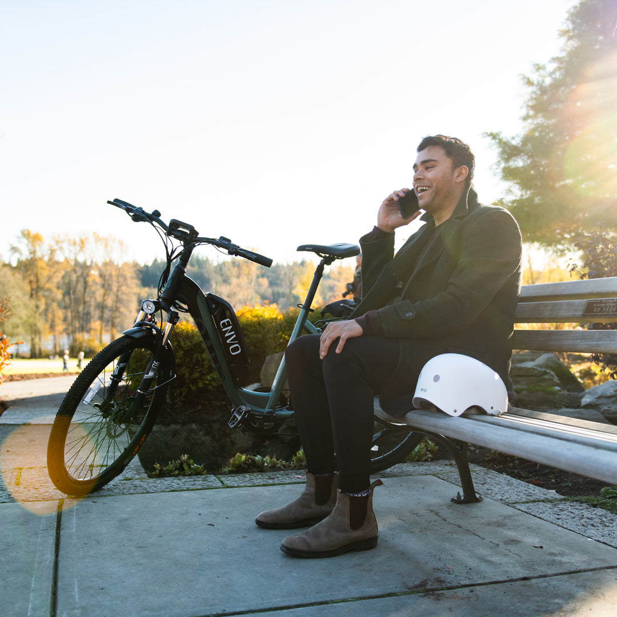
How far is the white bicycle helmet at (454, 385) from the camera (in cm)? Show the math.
Endpoints: (417, 380), (508, 400)
Actual size ≈ 31.3 cm
Size in pixels = sqrt((508 - 417)^2 + (400 - 380)^2) = 93 px
Focal length ≈ 570 px
Distance = focal length * actual size / size in pixels = 570 * 31.3 / 93 = 191.8 cm
